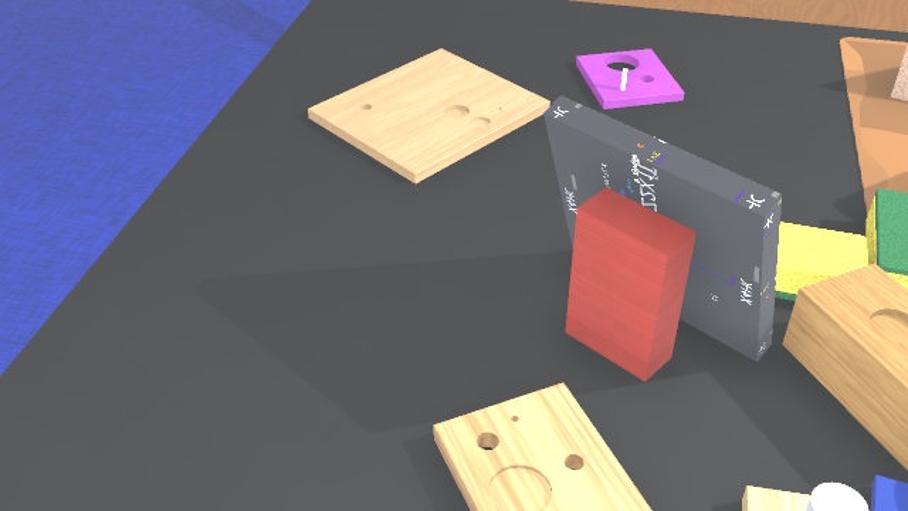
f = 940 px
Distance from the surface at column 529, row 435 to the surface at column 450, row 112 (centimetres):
41.8
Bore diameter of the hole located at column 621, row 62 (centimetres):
3.7
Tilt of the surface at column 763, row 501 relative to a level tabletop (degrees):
0
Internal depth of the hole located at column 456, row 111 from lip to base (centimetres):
0.5
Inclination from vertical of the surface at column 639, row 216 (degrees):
90
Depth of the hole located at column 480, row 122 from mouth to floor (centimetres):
0.4
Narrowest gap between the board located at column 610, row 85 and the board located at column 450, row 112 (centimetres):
5.3
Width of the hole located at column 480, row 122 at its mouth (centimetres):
2.0
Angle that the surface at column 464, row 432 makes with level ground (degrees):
0
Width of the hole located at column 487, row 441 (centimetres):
1.5
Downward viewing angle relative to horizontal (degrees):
40
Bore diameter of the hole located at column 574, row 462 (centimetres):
1.3
